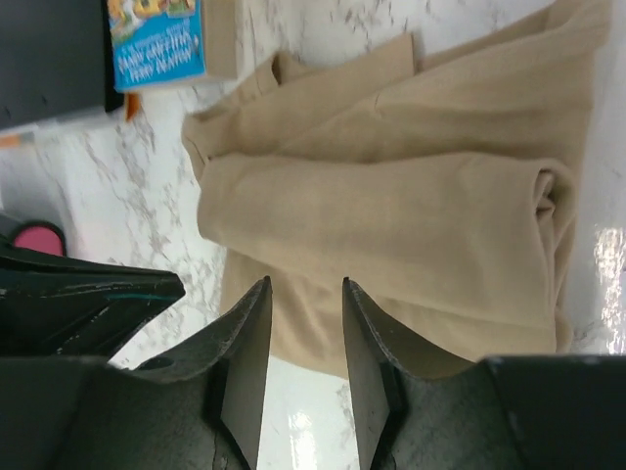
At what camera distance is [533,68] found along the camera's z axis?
0.567ft

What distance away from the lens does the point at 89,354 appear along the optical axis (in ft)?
0.64

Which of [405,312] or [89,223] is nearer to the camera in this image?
[405,312]

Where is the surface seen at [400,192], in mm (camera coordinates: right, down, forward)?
(45, -22, 193)

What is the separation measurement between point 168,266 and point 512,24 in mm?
345

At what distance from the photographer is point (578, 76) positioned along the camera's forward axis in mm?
170

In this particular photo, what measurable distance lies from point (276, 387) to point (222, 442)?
0.940ft

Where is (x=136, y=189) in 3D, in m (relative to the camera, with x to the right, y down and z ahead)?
(-0.181, -0.048, 0.395)

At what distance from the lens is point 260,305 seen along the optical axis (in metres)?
0.12

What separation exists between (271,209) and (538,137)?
0.15 metres

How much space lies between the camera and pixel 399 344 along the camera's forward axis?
8.6cm

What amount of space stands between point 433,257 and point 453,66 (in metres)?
0.10

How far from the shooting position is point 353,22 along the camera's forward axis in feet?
0.80

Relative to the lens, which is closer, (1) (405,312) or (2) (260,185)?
(1) (405,312)

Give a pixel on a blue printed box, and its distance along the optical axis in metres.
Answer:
[157,44], 0.305 metres

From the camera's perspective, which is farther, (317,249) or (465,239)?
(317,249)

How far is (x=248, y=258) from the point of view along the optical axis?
281 mm

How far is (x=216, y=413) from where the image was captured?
62 millimetres
